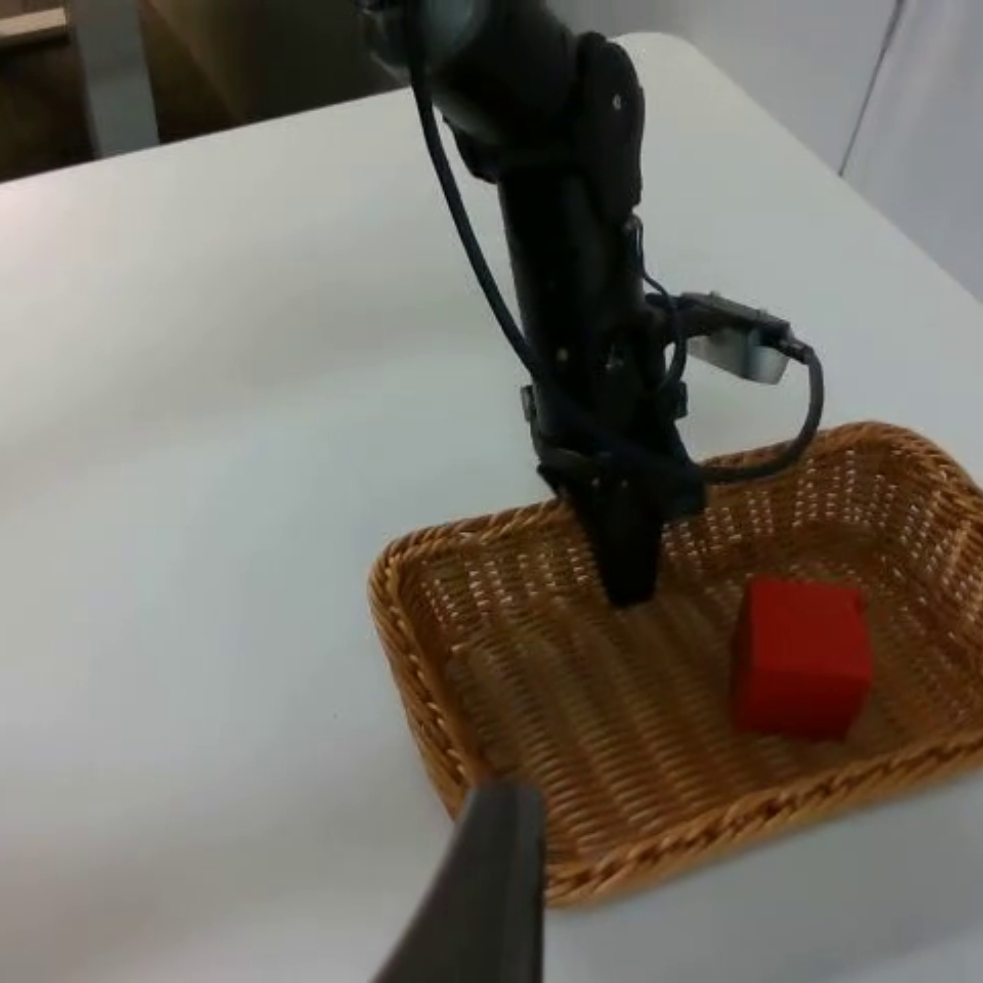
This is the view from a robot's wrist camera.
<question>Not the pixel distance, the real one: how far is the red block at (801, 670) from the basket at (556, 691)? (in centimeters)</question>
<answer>11.5</answer>
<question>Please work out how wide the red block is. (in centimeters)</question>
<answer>5.9</answer>
